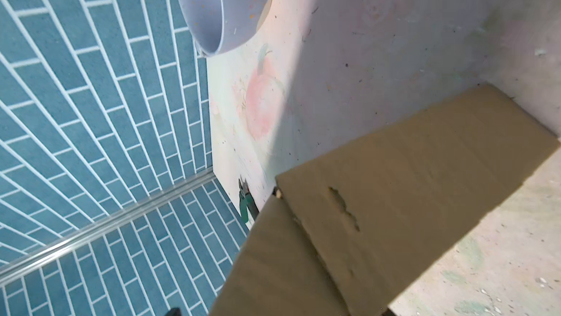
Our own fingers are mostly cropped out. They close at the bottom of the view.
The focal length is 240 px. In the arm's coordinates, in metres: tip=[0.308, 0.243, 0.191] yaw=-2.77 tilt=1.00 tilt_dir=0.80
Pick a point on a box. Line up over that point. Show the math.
Box: at (368, 211)
Going straight down, the gripper lands at: (492, 138)
Offset right in the image ~ -0.002 m
Offset up in the image ~ 0.026 m (as if seen from straight overhead; perspective puts the point's pixel below the landing spot)
Image right, in the arm's axes = (cos(yaw), sin(yaw)) = (cos(-2.77), sin(-2.77)) = (-0.932, -0.363)
Image up, in the arm's axes = (-sin(yaw), cos(yaw)) = (0.363, -0.932)
Move = offset right * image right + offset up * image up = -0.002 * (-0.932, -0.363) + 0.026 * (0.363, -0.932) = (0.011, -0.024) m
Goal = tip + move = (0.308, 0.243) + (0.011, -0.024) = (0.319, 0.219) m
Length of the move = sqrt(0.011**2 + (-0.024)**2) = 0.026 m
Lined up before moving (within 0.02 m)? 0.026 >= 0.02, so no
